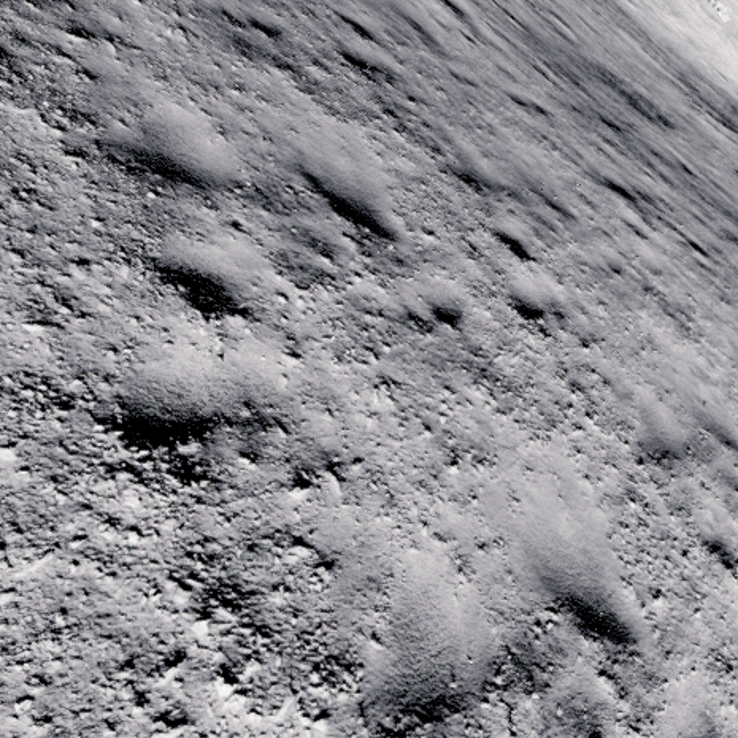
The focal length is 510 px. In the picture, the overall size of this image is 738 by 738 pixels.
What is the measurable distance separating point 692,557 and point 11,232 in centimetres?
635

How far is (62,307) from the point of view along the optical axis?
309 cm

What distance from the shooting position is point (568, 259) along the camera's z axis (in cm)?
683

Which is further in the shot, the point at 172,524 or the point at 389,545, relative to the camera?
the point at 389,545

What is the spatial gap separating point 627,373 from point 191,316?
513 centimetres

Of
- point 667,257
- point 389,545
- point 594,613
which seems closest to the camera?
point 389,545

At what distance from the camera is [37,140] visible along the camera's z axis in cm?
354

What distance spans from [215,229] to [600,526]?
4.18 m

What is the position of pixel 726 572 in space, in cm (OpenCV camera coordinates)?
(376, 213, 521)

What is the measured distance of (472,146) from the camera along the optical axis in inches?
280

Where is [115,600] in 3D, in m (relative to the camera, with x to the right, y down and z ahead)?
(-1.20, 1.09, 2.57)

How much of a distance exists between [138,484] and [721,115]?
33190 millimetres

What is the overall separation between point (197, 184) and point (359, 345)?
1.81 meters

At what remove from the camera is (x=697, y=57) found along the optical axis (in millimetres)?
35808

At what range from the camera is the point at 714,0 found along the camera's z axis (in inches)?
1686

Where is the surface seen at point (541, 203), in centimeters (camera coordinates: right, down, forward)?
(261, -249, 734)

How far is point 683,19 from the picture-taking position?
3841 cm

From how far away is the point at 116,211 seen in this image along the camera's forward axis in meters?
3.58

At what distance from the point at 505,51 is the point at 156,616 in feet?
39.9

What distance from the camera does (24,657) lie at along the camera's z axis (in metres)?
2.33

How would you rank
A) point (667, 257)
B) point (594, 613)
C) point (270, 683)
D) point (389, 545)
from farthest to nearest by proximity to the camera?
point (667, 257) → point (594, 613) → point (389, 545) → point (270, 683)

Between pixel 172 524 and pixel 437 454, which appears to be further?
pixel 437 454

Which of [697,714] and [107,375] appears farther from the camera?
[697,714]
